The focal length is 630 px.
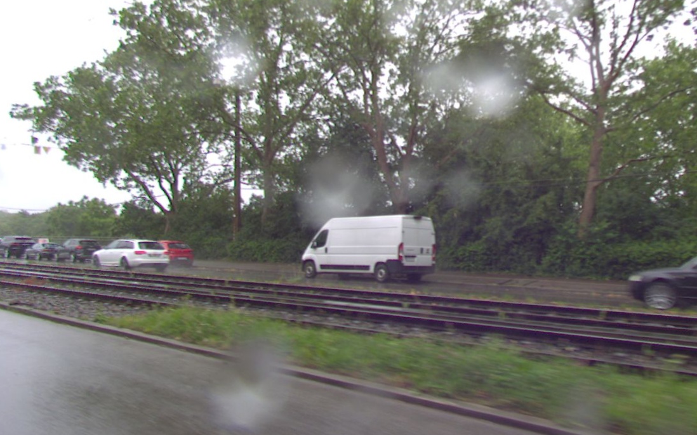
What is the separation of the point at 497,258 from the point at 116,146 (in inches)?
1168

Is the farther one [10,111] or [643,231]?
[10,111]

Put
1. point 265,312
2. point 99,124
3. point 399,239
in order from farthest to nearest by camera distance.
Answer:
point 99,124, point 399,239, point 265,312

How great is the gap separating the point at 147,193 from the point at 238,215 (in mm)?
10949

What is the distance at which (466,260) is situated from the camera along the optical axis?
27616mm

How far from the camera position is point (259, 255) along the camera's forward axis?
3865cm

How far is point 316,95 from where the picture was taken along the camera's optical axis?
4076 cm

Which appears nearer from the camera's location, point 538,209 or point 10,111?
point 538,209

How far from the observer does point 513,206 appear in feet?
89.8

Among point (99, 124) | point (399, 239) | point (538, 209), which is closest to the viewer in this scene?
point (399, 239)

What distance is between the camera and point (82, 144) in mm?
44628

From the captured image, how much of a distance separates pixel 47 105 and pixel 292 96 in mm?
18144

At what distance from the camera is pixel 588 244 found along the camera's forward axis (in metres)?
23.7

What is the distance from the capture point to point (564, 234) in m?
24.3

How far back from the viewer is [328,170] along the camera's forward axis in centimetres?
3422

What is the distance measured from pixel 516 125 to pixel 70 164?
28554 millimetres

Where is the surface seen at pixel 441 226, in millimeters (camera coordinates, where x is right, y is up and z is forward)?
(4224, -364, 28328)

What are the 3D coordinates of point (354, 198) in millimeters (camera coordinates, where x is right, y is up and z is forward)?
(365, 963, 32259)

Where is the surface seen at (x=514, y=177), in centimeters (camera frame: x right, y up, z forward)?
(769, 182, 2857)

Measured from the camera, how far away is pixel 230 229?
44.6m

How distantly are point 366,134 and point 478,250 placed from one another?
9.86m

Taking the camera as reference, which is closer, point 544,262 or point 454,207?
point 544,262

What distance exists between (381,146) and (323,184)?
3.71m
